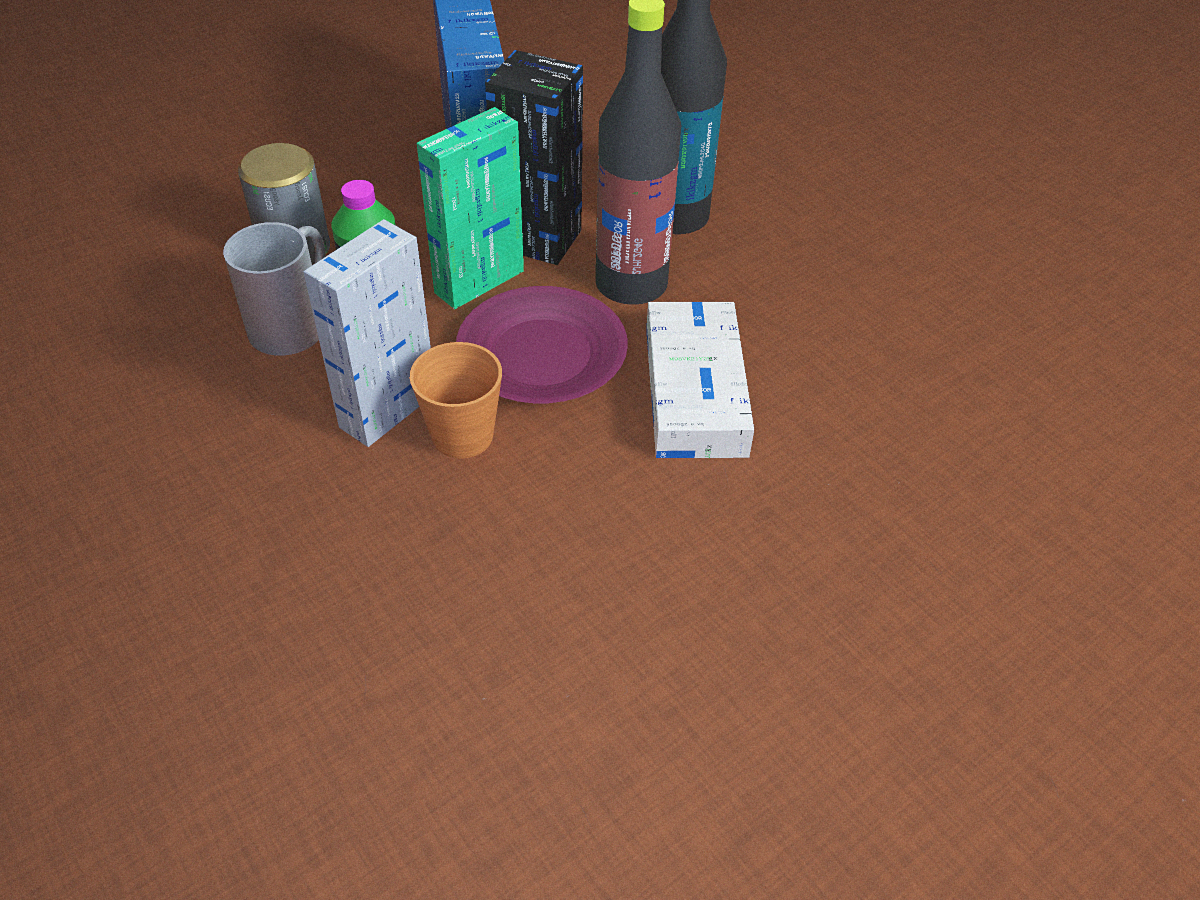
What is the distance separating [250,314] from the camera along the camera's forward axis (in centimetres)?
104.4

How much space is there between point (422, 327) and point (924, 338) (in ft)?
1.639

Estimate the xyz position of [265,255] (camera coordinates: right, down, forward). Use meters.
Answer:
(-0.323, -0.188, 1.073)

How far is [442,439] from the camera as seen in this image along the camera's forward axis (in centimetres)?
97.4

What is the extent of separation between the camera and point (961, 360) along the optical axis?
1.092 metres

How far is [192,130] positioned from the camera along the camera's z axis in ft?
4.363

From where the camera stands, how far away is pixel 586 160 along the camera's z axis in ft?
4.283

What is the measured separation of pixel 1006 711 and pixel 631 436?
39.1cm

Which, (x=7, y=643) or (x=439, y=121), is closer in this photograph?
(x=7, y=643)

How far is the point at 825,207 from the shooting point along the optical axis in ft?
4.114

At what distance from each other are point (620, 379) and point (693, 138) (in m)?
0.267

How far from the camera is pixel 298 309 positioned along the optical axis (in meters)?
1.047

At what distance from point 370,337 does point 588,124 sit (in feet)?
1.823

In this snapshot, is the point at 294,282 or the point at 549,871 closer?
the point at 549,871

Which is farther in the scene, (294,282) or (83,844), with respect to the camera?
(294,282)

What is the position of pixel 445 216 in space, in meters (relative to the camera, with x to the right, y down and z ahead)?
(-0.145, -0.219, 1.040)

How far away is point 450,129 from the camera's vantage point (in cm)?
102.3

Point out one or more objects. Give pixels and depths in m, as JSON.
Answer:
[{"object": "box", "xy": [472, 205], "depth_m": 1.057}]
